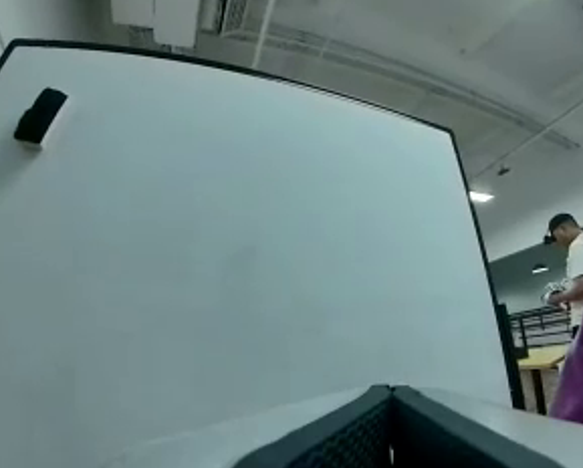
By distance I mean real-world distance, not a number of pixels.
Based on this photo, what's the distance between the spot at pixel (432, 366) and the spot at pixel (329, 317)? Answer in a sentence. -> Measured point to point, the spot at pixel (432, 366) and the spot at pixel (329, 317) are 25.1 centimeters apart.
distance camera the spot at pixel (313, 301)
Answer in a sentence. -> The depth of the spot at pixel (313, 301) is 54.5 centimeters.
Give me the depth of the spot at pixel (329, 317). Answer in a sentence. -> The spot at pixel (329, 317) lies at roughly 54.2 centimeters from the camera.
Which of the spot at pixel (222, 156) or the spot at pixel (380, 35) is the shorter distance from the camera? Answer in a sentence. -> Of the spot at pixel (222, 156) and the spot at pixel (380, 35), the camera is closer to the spot at pixel (222, 156).
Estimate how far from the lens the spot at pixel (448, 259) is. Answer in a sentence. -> Along the camera's viewing axis, the spot at pixel (448, 259) is 66.8 centimeters out.
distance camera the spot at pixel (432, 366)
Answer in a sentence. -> The range from the camera to the spot at pixel (432, 366) is 55.4 centimeters.
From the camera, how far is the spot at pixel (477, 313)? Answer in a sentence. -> The spot at pixel (477, 313) is at a depth of 63.3 centimeters.
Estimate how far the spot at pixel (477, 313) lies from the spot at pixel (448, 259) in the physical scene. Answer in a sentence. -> A straight line from the spot at pixel (448, 259) to the spot at pixel (477, 313) would be 15.6 centimeters long.
